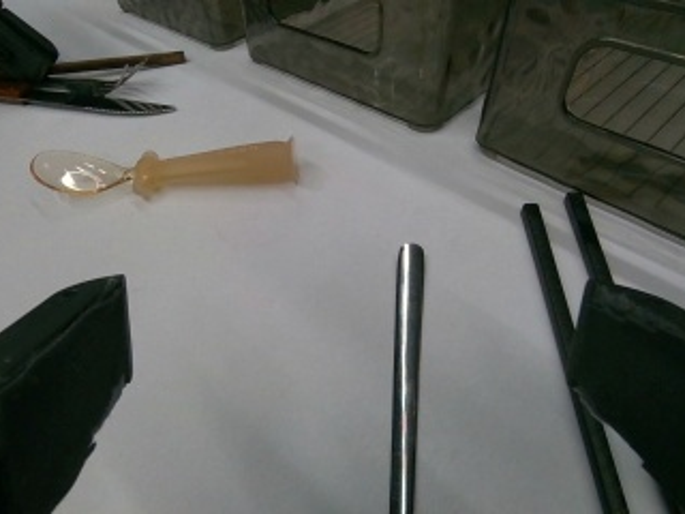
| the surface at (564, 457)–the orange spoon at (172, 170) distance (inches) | 7.5 |
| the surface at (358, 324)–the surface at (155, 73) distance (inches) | 9.5 |
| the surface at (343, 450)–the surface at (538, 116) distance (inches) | 6.0 |
